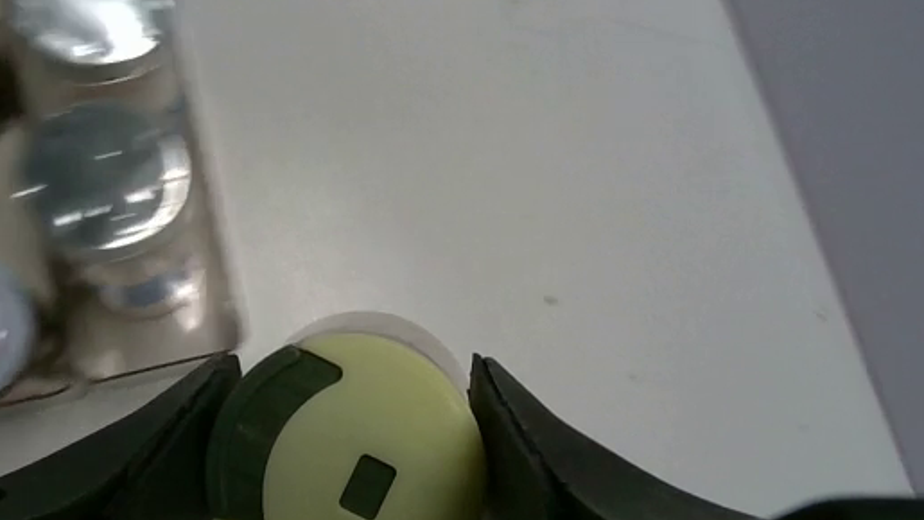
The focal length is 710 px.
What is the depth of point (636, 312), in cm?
46.2
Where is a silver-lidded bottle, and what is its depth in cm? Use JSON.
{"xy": [104, 182], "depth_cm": 24.9}
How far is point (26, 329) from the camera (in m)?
0.298
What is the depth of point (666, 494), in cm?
8.0
